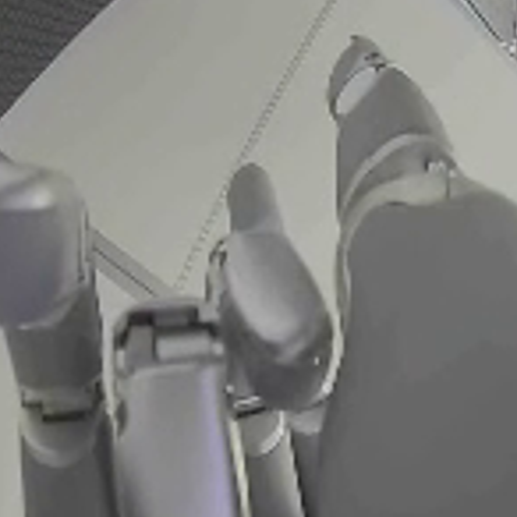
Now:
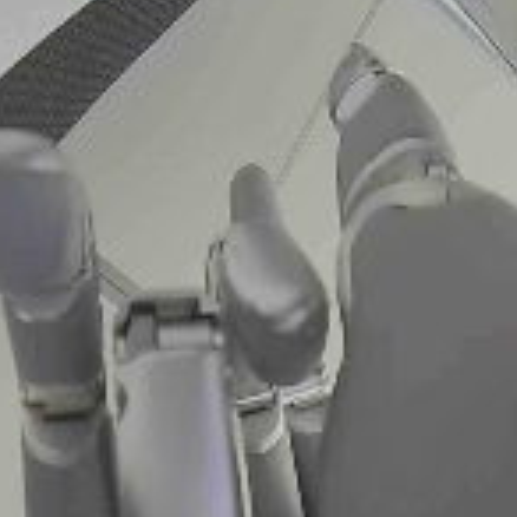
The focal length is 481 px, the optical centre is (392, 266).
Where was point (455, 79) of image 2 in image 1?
[432, 39]
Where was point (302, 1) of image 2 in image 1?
out of view
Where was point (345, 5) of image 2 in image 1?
out of view
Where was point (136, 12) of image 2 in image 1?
out of view
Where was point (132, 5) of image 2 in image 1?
out of view
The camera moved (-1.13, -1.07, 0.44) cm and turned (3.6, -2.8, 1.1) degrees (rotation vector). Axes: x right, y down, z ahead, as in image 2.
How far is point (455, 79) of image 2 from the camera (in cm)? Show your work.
Match in image 1: (432, 39)
Lens distortion: too large to triangulate
Estimated depth ≈ 140.7 cm
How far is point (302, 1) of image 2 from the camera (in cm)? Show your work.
Match in image 1: out of view, so can't triangulate
Estimated depth ≈ 132.5 cm
